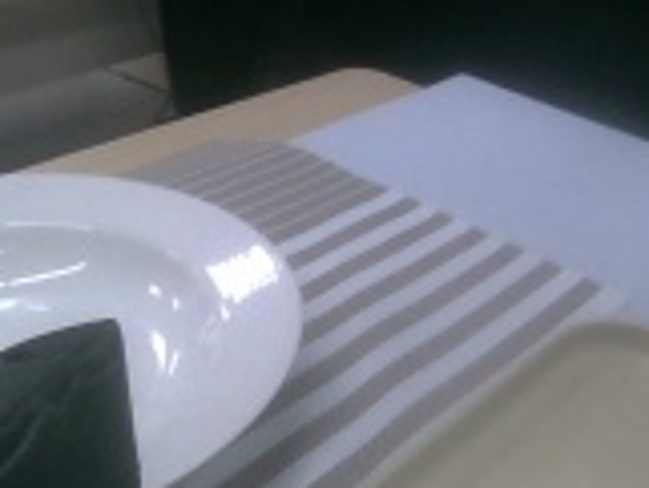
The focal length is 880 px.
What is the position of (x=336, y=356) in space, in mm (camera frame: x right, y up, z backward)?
(6, -46, -359)

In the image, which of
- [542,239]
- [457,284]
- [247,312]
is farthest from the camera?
[542,239]

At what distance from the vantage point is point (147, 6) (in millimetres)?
1738

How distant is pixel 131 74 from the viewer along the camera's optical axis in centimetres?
179.0

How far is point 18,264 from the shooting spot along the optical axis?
38.4 centimetres

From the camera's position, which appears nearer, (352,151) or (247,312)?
(247,312)

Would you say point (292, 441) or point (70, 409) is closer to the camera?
point (70, 409)

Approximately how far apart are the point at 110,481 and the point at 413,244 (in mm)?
356

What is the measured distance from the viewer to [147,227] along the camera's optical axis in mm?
389

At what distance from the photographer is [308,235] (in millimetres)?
441

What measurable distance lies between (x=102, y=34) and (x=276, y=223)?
4.437ft

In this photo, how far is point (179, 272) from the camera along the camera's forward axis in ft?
1.217

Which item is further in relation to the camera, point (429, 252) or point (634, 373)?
point (429, 252)

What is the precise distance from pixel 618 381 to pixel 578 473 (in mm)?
58

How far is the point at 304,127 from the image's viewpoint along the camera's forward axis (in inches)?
23.55

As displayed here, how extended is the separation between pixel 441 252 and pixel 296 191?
94 mm

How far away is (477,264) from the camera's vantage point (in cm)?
42.2

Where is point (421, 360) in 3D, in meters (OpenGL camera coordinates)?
(0.041, -0.048, -0.358)

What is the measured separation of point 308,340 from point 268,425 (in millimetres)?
53

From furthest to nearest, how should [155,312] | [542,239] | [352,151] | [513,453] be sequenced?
[352,151] > [542,239] > [155,312] > [513,453]

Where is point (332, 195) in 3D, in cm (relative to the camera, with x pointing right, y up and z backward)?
(0.6, 2.5, -47.7)

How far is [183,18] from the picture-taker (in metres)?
1.540

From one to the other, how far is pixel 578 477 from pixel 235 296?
147 millimetres
